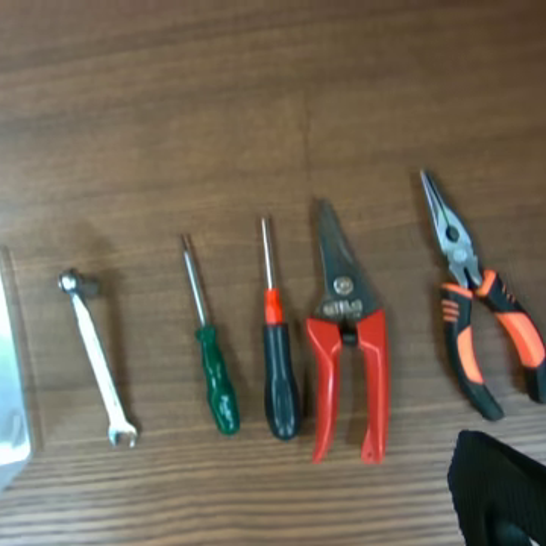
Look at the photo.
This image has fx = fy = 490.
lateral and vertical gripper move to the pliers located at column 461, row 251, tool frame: 15.9 cm right; 4.7 cm down
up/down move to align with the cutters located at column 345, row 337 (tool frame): 10.1 cm down
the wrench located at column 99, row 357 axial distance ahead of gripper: 20.7 cm
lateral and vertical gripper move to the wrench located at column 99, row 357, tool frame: 7.7 cm left; 12.1 cm down
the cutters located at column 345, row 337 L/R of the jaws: Right
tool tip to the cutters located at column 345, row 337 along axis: 20.2 cm
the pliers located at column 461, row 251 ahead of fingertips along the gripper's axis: 22.0 cm
